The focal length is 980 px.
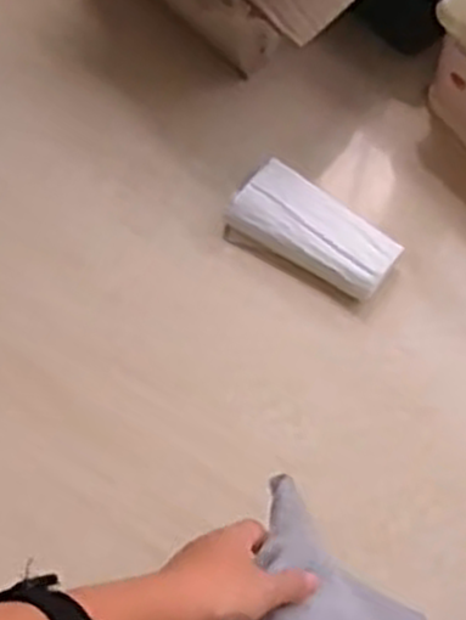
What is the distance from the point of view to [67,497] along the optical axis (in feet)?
2.321

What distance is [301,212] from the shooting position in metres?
0.755

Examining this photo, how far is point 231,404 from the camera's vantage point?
2.406 feet

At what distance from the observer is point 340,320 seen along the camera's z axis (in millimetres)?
759

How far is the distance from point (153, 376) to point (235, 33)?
27.0 cm

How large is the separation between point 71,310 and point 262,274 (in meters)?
0.151

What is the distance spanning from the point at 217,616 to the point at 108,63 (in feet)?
1.675

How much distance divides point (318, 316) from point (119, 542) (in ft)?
0.747

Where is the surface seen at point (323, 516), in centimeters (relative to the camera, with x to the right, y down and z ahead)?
(6.6, 15.1, 70.6)

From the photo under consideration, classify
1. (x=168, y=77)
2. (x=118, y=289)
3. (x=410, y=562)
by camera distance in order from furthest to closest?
(x=168, y=77) > (x=118, y=289) > (x=410, y=562)

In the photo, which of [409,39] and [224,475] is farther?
[409,39]

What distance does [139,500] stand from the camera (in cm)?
70.6

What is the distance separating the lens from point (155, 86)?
83.6 cm

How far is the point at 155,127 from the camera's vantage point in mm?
820

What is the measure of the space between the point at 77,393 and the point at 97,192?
0.551 ft

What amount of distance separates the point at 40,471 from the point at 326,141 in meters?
0.351

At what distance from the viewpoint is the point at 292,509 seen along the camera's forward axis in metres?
0.606

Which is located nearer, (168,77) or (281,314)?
(281,314)

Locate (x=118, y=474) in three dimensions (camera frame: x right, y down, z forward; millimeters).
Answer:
(-84, 121, 715)

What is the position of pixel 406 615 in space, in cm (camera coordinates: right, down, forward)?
(11.3, 19.8, 61.9)

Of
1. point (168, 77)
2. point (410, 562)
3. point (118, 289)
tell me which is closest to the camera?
point (410, 562)

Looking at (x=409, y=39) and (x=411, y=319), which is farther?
(x=409, y=39)

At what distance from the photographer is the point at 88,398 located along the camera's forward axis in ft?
2.410
